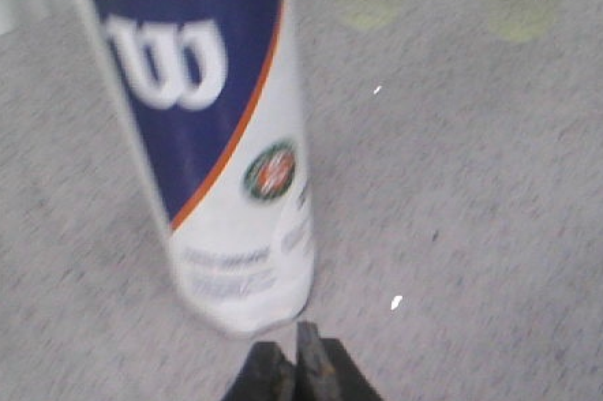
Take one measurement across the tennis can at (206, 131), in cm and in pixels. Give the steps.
True size ~ 6.5 cm
Edge pixels: (130, 139), (303, 121)
Apparent size = sqrt((303 - 130)**2 + (139 - 121)**2) = 174 px
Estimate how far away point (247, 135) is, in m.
0.240
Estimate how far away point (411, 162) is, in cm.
43.1
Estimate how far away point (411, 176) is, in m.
0.423
